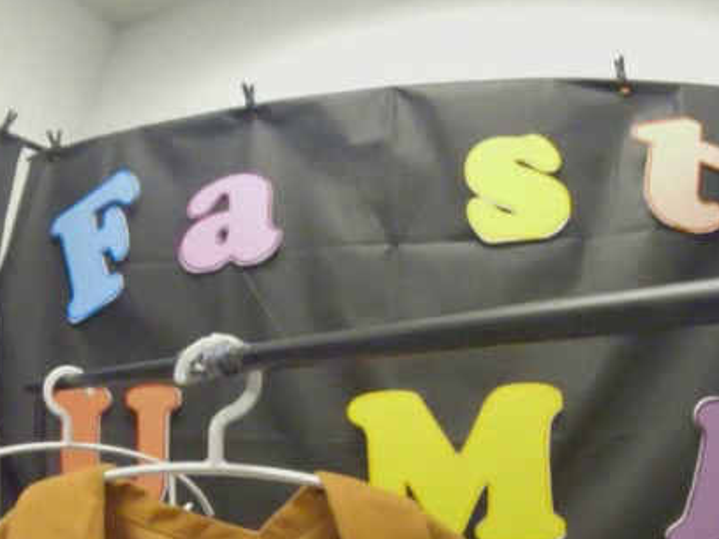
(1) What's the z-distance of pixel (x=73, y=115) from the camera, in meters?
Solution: 1.928m
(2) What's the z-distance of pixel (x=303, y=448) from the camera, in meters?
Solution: 0.865m
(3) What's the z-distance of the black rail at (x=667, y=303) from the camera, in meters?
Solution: 0.172m
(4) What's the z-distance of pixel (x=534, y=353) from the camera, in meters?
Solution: 0.870m
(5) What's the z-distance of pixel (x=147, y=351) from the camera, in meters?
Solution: 1.000m
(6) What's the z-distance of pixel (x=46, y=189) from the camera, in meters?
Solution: 1.203m
